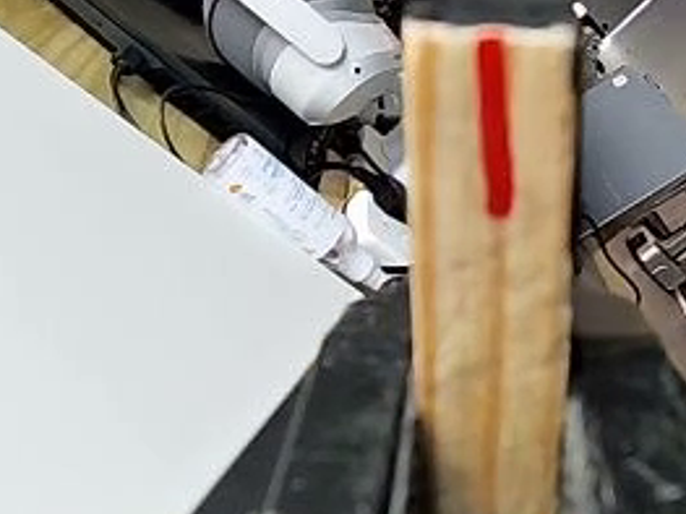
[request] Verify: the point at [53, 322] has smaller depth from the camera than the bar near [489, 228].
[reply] no
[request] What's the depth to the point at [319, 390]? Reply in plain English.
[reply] Roughly 2.8 inches from the viewpoint.
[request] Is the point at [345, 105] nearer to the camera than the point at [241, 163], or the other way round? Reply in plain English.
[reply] Pretty sure it's the point at [241, 163].
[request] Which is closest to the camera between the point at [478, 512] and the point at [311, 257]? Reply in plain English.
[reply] It's the point at [478, 512].
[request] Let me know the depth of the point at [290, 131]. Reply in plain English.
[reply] I'd say 22.6 inches.
